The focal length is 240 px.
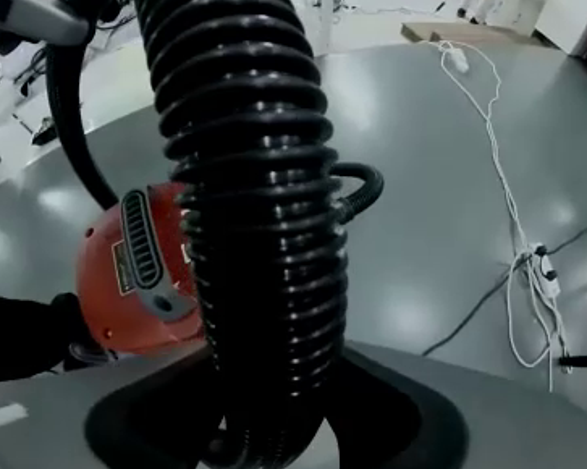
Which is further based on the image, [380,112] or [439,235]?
[380,112]

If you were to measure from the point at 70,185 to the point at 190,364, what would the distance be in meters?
1.156

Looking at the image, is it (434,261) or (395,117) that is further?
(395,117)

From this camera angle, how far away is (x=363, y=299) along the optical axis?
630 mm

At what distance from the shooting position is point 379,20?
1.777 metres

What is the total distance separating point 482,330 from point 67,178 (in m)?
1.587

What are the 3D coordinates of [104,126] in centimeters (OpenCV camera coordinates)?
(-88.7, -50.1, 89.8)

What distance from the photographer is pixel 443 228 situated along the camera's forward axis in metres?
0.695

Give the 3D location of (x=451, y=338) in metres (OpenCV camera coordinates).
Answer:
(0.426, 0.282, 0.582)

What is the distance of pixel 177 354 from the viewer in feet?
0.249

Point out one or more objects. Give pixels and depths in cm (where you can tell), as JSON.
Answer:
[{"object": "vacuum", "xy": [138, 269], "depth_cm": 18.2}, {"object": "hose", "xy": [241, 172]}]

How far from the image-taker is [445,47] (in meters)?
1.056

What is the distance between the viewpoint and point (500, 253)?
2.169 ft

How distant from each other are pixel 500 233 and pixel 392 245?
0.397 m

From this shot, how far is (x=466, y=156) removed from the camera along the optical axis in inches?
31.18

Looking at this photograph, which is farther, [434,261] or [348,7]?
[348,7]

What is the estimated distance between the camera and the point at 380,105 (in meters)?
0.882

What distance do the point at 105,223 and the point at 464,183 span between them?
972mm
